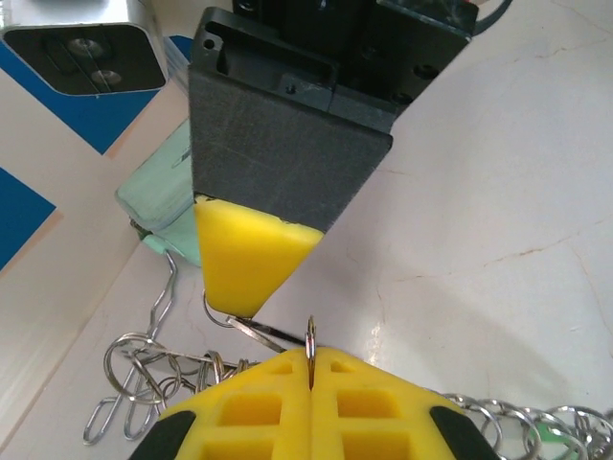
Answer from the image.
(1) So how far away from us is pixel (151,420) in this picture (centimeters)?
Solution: Approximately 34.7 centimeters.
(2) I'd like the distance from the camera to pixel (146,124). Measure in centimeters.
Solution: Approximately 74.4 centimeters.
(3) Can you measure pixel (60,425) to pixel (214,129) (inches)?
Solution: Approximately 19.2 inches.
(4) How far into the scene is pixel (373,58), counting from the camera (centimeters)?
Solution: Approximately 9.9 centimeters.
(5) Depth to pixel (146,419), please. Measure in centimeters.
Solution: Approximately 34.7 centimeters.
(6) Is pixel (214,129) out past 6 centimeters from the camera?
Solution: Yep.
